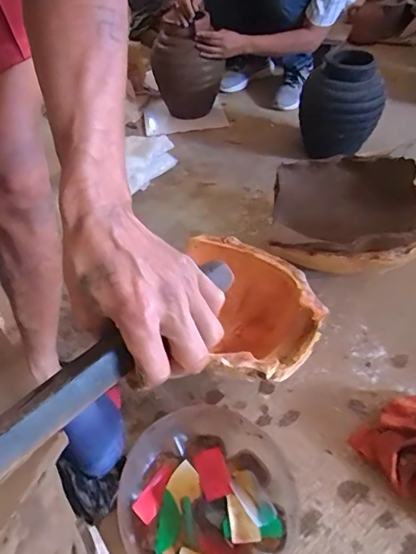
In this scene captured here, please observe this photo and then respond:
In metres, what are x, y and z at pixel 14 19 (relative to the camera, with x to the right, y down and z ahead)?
(-0.192, -0.255, 0.397)

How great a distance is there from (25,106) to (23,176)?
0.259 feet

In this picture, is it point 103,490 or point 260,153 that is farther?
point 260,153

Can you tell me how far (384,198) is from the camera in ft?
3.504

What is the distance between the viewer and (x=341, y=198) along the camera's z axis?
1.100 meters

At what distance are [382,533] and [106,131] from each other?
0.707m

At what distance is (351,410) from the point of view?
830 millimetres

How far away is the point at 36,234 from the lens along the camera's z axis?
0.583 m

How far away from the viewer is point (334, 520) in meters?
0.718

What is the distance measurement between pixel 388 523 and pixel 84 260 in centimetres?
66.5

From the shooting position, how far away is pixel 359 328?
95.6 cm

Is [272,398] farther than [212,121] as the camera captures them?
No

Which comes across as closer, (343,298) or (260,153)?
(343,298)

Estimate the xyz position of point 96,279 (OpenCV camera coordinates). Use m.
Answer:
(-0.075, 0.001, 0.291)

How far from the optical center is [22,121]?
461 mm

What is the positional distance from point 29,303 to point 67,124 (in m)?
0.430

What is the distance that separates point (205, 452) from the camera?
0.755 meters

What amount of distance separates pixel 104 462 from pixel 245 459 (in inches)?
9.08

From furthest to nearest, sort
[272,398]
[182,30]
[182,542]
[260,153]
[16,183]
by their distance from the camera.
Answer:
[260,153], [182,30], [272,398], [182,542], [16,183]

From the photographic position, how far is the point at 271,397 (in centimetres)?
85.7

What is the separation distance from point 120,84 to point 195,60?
121.5cm

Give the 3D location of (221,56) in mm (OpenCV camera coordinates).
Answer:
(46, -742, 1404)

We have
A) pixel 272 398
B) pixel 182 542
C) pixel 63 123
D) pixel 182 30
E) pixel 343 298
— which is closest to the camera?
pixel 63 123
